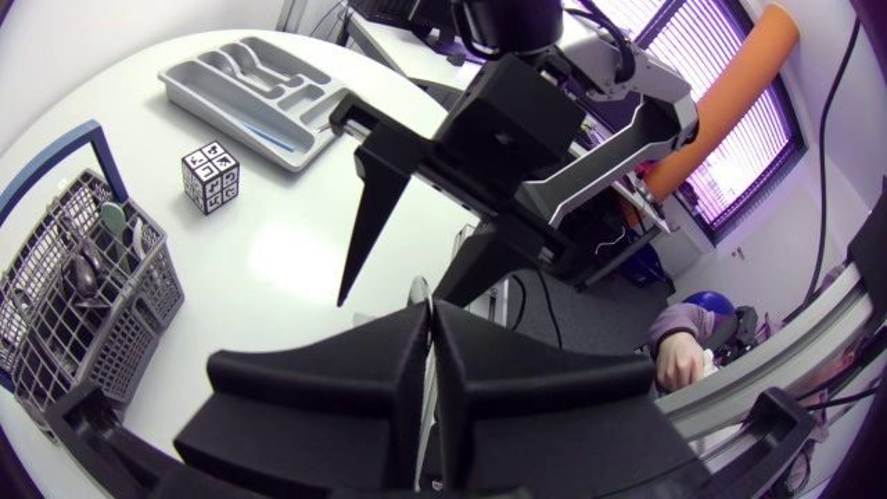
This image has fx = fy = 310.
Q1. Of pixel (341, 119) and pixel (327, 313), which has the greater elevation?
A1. pixel (341, 119)

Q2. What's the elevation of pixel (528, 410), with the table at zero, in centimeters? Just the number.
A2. 31.4

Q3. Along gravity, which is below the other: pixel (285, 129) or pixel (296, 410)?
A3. pixel (285, 129)

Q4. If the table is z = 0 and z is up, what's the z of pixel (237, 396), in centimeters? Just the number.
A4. 29.3

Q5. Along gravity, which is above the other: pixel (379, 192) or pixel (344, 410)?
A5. pixel (344, 410)

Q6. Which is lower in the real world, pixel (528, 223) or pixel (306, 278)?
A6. pixel (306, 278)

